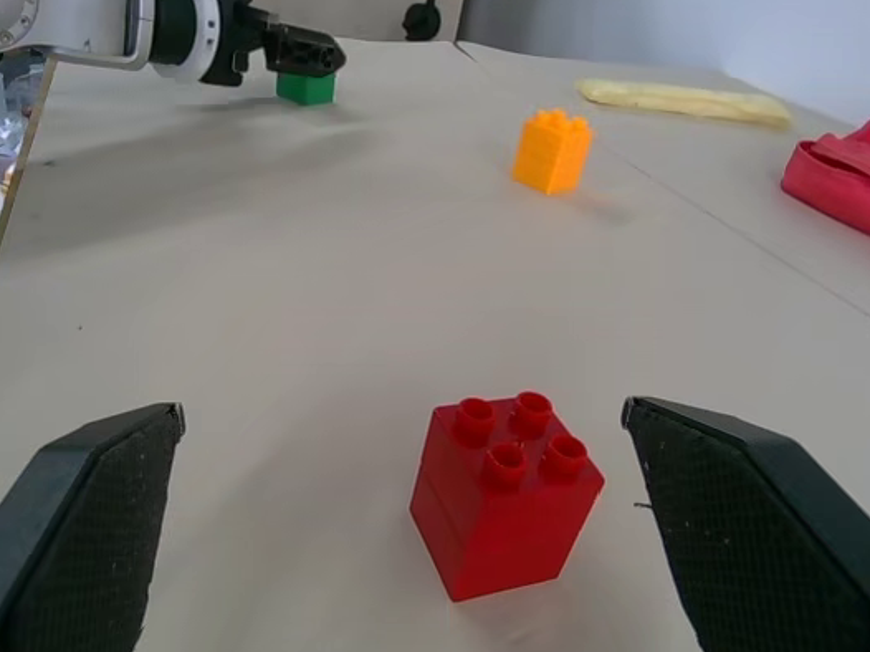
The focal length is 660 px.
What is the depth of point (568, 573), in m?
0.172
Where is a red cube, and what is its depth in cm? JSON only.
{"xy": [510, 485], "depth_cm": 14.3}
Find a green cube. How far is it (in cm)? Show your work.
Pixel: (308, 91)
Edges: (277, 90), (333, 90)
Size in pixels = 333 − 277 = 56 px
True size ≈ 4.1 cm
Distance from the camera = focal length × true size ÷ size in pixels = 660 × 4.1 ÷ 56 = 48.3 cm
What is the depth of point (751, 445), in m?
0.075
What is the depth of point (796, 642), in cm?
6.5
